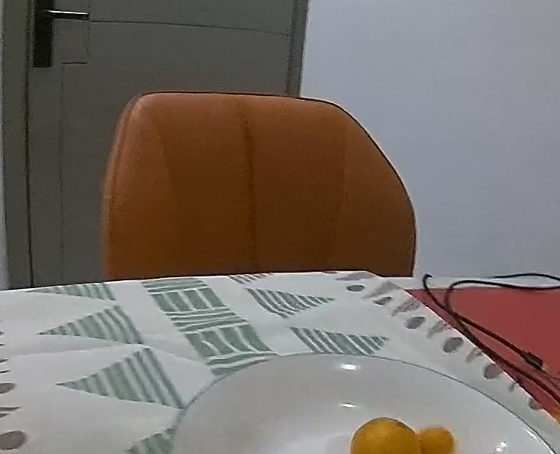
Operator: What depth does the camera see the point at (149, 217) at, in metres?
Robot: Roughly 0.685 metres from the viewpoint.
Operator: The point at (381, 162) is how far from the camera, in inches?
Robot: Around 34.4 inches.
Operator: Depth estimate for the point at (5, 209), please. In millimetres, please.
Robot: It's about 1535 millimetres away.
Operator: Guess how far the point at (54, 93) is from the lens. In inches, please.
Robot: About 59.6 inches from the camera.
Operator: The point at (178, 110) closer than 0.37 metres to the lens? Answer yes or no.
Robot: No
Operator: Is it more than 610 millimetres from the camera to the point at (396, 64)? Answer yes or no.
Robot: Yes
